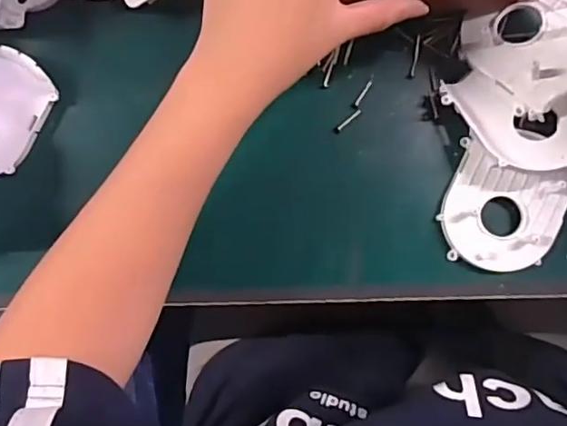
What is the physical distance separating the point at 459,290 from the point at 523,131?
0.102 m

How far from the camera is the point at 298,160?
0.356m

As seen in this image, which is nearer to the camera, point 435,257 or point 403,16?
point 403,16

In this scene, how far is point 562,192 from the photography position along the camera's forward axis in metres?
0.341

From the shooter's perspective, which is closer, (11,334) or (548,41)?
(11,334)

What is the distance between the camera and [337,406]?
0.328 m

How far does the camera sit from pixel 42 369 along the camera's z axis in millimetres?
274

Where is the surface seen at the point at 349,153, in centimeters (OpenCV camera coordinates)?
(4.2, -3.8, 36.0)

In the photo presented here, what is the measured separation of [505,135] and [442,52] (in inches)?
2.68

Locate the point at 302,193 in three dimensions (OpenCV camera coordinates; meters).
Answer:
(0.012, -0.013, 0.356)

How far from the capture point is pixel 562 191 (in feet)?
1.118

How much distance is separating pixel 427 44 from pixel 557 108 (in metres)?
0.085

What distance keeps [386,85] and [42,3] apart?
236mm

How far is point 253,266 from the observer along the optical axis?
349mm

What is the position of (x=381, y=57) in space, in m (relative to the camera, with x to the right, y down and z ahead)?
(0.063, -0.100, 0.360)

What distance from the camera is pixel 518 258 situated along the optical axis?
0.341m

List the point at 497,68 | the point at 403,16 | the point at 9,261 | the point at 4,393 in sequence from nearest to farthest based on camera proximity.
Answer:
the point at 4,393 < the point at 403,16 < the point at 497,68 < the point at 9,261

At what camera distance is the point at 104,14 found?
366 mm

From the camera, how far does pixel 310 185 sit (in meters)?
0.357

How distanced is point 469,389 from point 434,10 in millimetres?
222

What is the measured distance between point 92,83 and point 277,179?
0.470 feet

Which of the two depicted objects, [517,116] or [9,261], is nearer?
[517,116]

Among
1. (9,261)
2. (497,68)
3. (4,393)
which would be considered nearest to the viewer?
(4,393)
